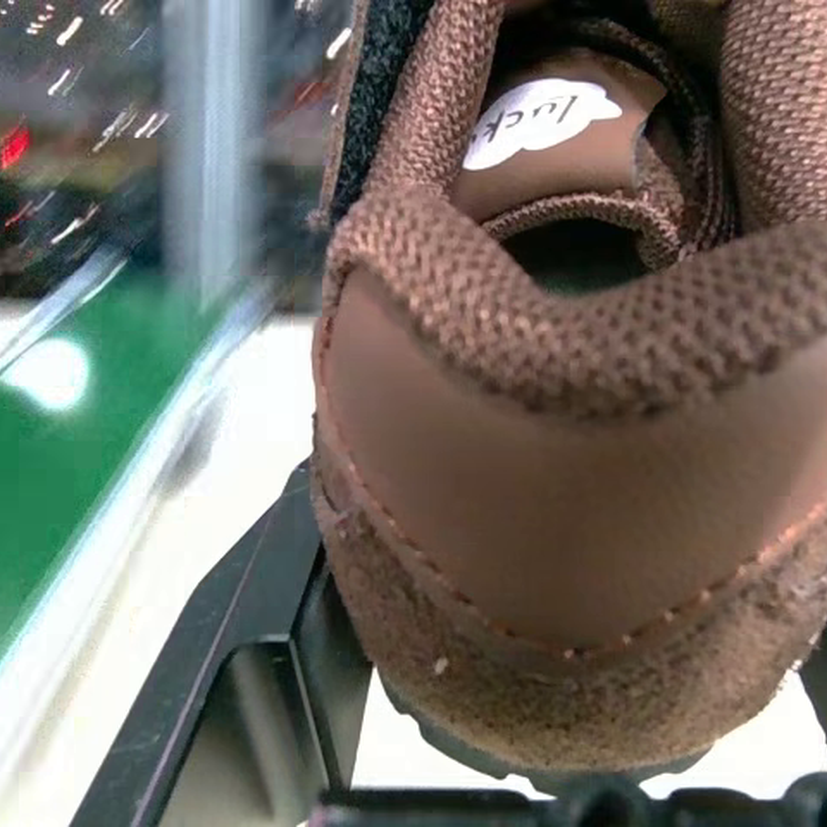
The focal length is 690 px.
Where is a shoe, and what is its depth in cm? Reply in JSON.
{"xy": [603, 416], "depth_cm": 5.3}
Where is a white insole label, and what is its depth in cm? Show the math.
Position in the image: (548, 119)
Edges: (470, 138), (605, 92)
Size in the image = √((605 − 470)² + (138 − 92)²) = 143 px
Real size ≈ 1.7 cm
Distance from the camera = focal length × real size / size in the image = 690 × 1.7 / 143 = 8.2 cm
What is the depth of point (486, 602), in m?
0.059
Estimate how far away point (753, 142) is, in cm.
6.7
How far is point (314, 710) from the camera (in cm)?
6.8
